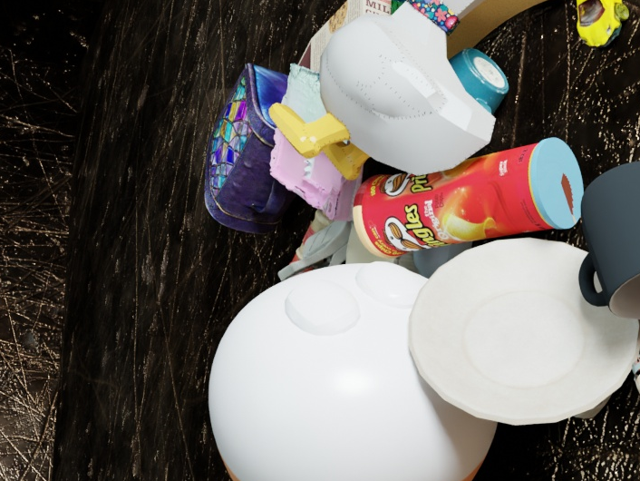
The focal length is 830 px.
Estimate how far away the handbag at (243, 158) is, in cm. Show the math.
Edge pixels: (250, 63), (250, 233)
Physical size parallel to the image plane ≈ 25.7 cm
Size in the image = 233 - 63 = 170 px
Depth = focal length · physical size / size in the image = 830 · 25.7 / 170 = 125.5 cm
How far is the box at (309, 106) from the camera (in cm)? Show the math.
Edge pixels: (290, 66), (351, 218)
Physical size parallel to the image plane ≈ 20.5 cm
Size in the image = √((351 - 290)² + (218 - 66)²) = 164 px
Depth = focal length · physical size / size in the image = 830 · 20.5 / 164 = 103.8 cm
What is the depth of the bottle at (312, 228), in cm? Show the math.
Edge pixels: (318, 210), (289, 267)
Physical size parallel to the image plane ≈ 8.9 cm
Size in the image = √((318 - 289)² + (267 - 210)²) = 64 px
Depth = focal length · physical size / size in the image = 830 · 8.9 / 64 = 115.4 cm
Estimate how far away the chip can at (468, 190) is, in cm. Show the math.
Edge pixels: (352, 218), (582, 179)
Physical size parallel to the image plane ≈ 22.2 cm
Size in the image = √((582 - 352)² + (218 - 179)²) = 233 px
Depth = focal length · physical size / size in the image = 830 · 22.2 / 233 = 79.1 cm
